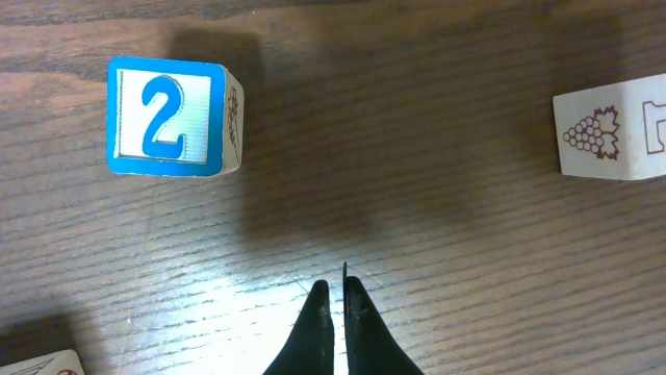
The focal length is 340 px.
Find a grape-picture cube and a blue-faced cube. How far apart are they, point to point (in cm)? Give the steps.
Grape-picture cube: at (609, 116), depth ≈ 10.4 cm
Blue-faced cube: at (177, 99), depth ≈ 8.7 cm
Gap across the image ≈ 12.6 cm
Depth gap = 10.4 - 8.7 = 1.7 cm
Distance = √(gap across the image² + depth gap²) = √(12.6² + 1.7²) = 12.7 cm
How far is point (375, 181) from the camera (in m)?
0.124
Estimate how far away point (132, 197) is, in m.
0.116
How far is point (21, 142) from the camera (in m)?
0.112
